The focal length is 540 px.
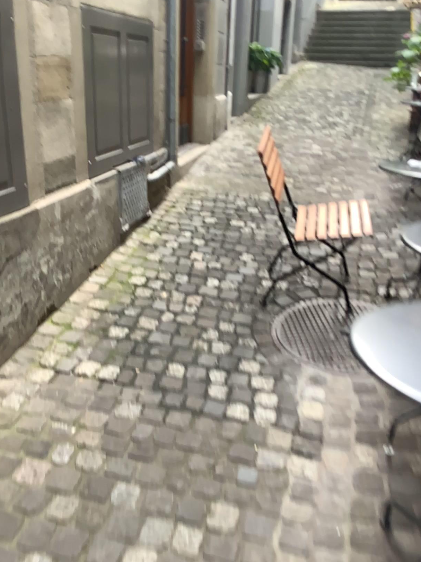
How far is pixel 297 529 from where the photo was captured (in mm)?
1705

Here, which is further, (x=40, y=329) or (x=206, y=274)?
(x=206, y=274)

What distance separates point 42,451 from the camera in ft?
6.29

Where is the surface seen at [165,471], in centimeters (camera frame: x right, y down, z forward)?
(-16, 66, 188)

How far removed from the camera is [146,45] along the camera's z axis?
3609 mm

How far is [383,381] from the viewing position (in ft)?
3.67

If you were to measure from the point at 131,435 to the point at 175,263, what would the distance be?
1485 millimetres

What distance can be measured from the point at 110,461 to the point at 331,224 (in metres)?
1.68

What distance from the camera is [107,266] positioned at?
10.6 feet

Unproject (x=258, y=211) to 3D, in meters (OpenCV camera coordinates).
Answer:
(0.37, -0.54, 4.24)

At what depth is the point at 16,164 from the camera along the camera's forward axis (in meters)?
2.24

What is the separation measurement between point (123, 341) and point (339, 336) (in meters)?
1.07

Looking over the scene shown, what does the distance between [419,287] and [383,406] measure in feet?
4.10

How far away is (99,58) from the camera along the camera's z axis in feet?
9.54

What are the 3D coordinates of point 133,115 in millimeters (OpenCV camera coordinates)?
(-497, -1070, 3513)

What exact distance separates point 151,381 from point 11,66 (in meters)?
1.39

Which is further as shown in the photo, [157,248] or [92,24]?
[157,248]

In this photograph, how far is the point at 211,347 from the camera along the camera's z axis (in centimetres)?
261

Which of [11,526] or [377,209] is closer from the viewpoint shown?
[11,526]

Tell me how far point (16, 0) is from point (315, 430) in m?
2.02

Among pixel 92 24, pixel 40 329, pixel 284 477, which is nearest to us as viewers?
pixel 284 477

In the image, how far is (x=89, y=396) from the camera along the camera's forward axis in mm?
2208

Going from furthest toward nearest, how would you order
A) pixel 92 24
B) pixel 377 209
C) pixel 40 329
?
pixel 377 209
pixel 92 24
pixel 40 329
